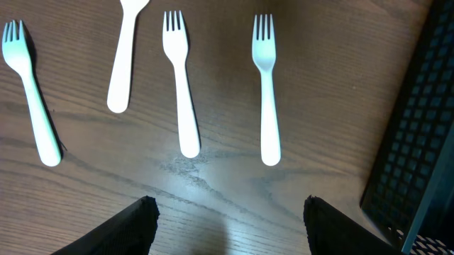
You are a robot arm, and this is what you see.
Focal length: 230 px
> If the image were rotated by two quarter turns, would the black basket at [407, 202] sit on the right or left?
Left.
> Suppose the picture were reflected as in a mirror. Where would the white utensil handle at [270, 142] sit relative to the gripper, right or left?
Left.
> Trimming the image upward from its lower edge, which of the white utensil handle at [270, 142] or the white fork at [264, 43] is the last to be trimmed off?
The white fork.
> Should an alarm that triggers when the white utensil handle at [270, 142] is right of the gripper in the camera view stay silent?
No.
